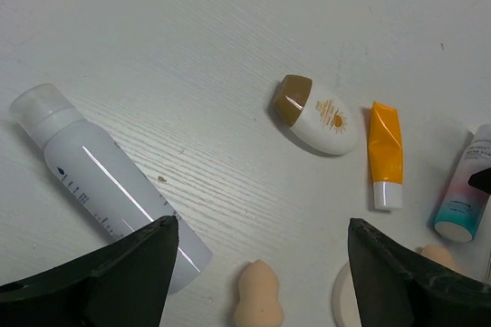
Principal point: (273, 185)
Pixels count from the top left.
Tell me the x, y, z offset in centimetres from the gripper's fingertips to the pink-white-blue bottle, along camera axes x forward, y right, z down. (24.0, 21.1, 1.2)
